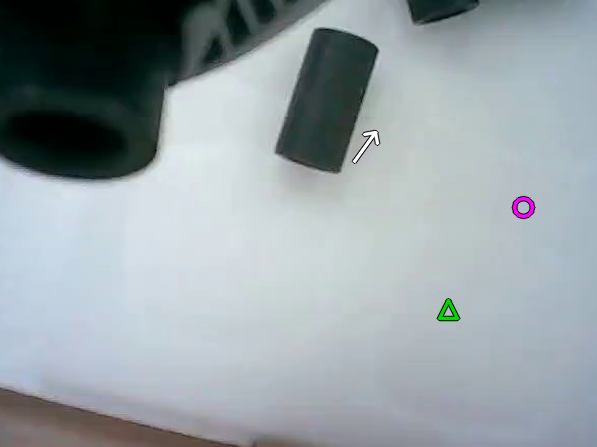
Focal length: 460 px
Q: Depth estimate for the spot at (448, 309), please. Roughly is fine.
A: 0.29 m
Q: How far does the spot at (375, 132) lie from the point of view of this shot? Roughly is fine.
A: 0.29 m
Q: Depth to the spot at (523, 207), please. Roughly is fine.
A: 0.30 m
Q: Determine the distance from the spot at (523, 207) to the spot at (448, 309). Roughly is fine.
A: 0.08 m
